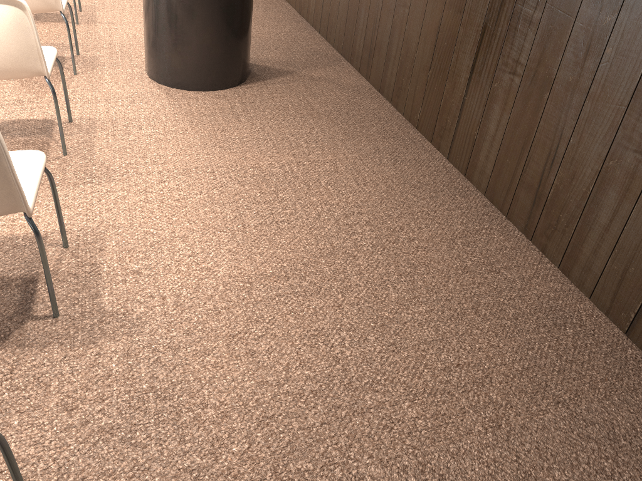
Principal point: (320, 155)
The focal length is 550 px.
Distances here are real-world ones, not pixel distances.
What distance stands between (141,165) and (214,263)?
0.92 meters

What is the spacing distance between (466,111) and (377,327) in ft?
5.27

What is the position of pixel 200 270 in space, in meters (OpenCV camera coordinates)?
(-0.53, 0.50, 2.39)

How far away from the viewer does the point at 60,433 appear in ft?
5.55

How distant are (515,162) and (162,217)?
186 cm

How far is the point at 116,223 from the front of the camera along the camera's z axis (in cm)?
260

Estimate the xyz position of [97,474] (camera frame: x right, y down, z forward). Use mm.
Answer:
(-651, 929, 1600)

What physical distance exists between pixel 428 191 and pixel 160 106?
188 centimetres

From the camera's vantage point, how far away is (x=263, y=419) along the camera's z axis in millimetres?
1813

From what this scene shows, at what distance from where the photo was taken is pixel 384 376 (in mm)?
2022

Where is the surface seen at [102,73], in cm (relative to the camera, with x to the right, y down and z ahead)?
(-163, -61, 410)

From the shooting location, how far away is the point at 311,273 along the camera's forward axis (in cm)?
246

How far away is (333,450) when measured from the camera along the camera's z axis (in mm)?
1749

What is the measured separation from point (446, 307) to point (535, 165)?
932mm

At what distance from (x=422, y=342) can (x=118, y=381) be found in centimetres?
114

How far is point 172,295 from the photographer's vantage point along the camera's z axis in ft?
7.36

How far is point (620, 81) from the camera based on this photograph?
230 cm

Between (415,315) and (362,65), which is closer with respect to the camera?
(415,315)

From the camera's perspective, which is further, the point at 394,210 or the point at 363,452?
the point at 394,210

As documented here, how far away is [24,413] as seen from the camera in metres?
1.74

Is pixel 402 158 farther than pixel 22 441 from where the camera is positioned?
Yes

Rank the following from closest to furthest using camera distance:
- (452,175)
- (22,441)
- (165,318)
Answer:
(22,441), (165,318), (452,175)

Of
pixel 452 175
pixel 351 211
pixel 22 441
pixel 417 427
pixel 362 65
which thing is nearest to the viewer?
pixel 22 441
